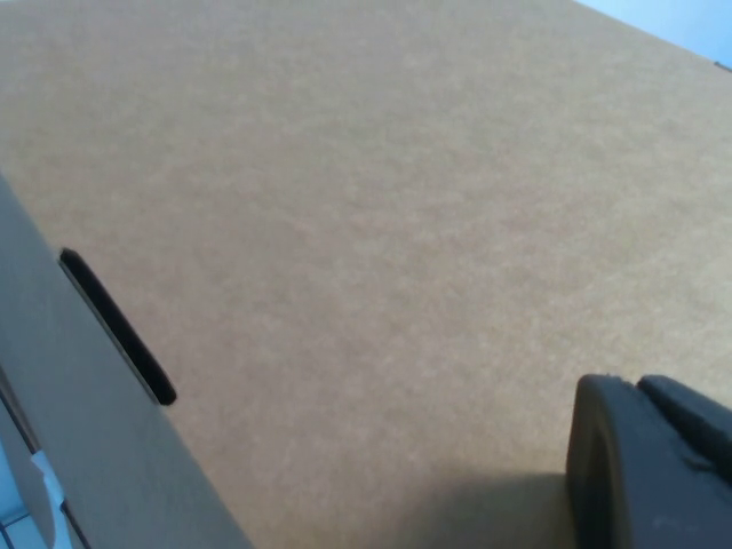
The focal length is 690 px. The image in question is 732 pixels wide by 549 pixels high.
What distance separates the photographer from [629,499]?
7.5 cm

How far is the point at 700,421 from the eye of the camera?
0.094 meters

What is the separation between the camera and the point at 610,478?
0.084m

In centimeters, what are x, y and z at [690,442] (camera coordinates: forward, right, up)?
(9.1, 4.3, -2.1)

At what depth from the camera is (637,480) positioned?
7.9cm

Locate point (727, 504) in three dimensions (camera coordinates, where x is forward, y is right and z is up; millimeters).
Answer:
(75, 39, -24)

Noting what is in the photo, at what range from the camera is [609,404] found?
10.1cm

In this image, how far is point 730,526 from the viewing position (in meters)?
0.069

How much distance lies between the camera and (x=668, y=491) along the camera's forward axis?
77 millimetres

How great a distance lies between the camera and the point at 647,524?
6.9 centimetres

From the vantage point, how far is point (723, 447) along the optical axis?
0.088 meters

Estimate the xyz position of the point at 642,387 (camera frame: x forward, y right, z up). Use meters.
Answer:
(0.110, 0.044, -0.016)
